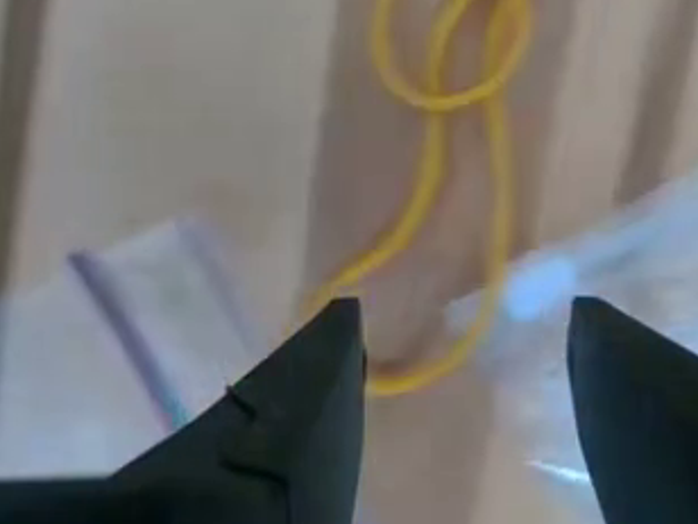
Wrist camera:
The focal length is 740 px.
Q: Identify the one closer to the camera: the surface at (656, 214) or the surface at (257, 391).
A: The surface at (257, 391).
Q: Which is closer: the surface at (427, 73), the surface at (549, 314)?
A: The surface at (427, 73).
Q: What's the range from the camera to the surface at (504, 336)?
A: 5.9 in.
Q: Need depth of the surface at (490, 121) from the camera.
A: 5.3 in.
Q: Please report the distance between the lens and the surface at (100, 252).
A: 5.2 in.
